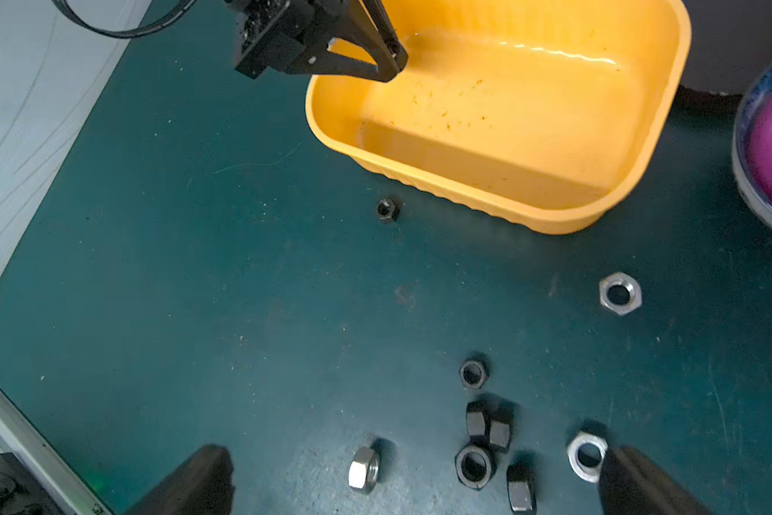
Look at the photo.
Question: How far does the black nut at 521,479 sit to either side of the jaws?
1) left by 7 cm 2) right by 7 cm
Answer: 2

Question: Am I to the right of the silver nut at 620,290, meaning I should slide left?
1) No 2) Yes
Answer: 1

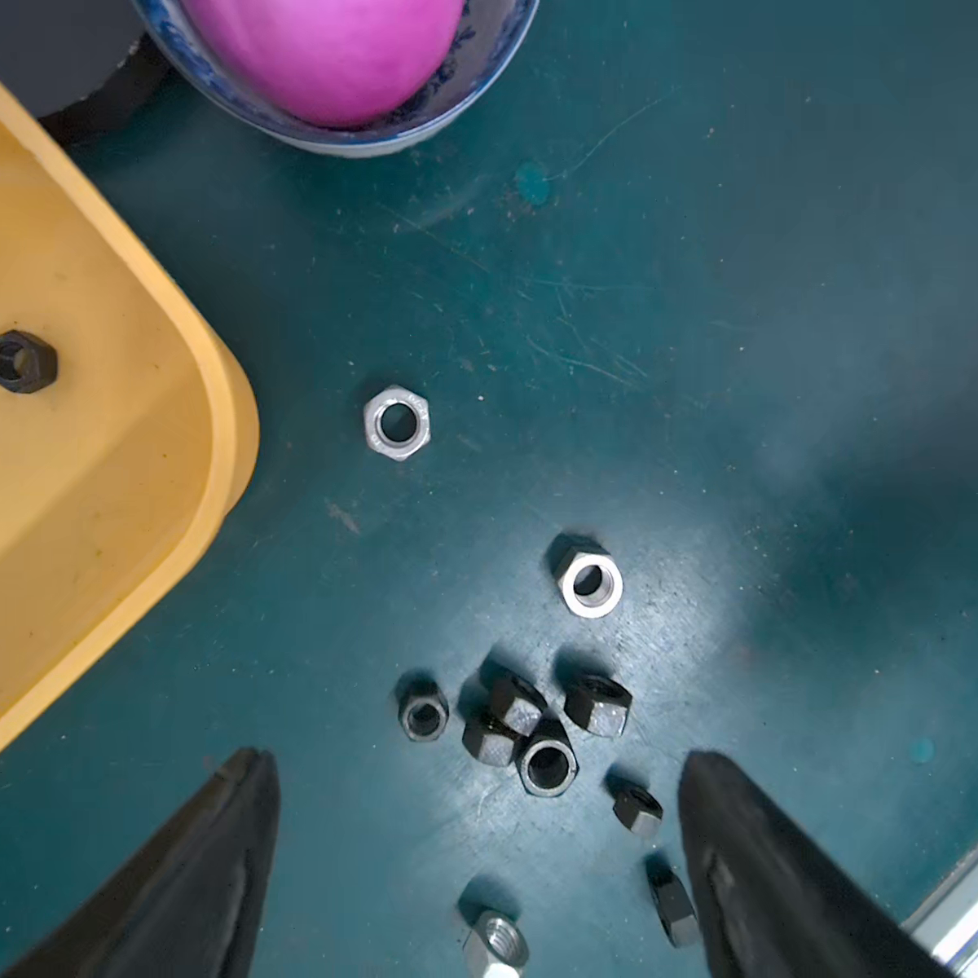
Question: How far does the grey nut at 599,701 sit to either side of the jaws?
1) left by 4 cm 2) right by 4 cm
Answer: 2

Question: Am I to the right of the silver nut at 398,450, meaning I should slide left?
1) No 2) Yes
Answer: 2

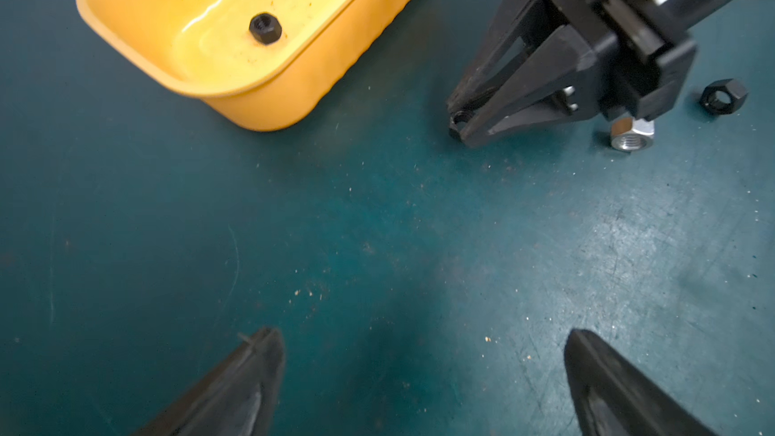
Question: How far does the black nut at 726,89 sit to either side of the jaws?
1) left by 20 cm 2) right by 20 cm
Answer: 2

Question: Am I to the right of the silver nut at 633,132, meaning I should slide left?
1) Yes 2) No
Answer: 2

